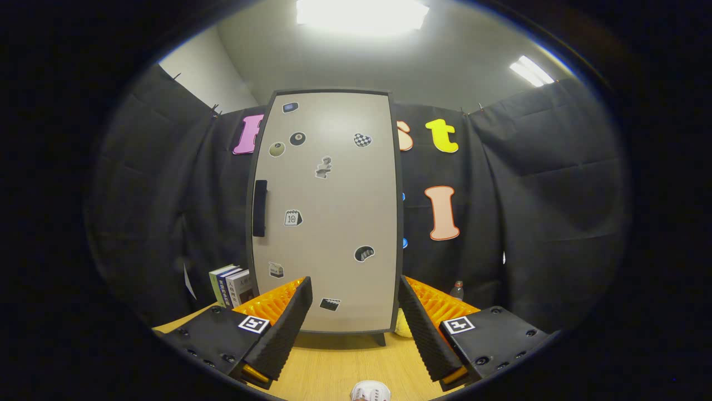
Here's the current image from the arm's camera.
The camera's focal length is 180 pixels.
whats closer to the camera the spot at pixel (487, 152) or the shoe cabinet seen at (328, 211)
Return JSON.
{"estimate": "shoe cabinet seen at (328, 211)"}
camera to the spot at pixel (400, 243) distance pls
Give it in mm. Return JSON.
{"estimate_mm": 428}
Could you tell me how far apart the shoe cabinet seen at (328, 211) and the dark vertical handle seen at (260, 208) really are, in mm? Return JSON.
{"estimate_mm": 167}
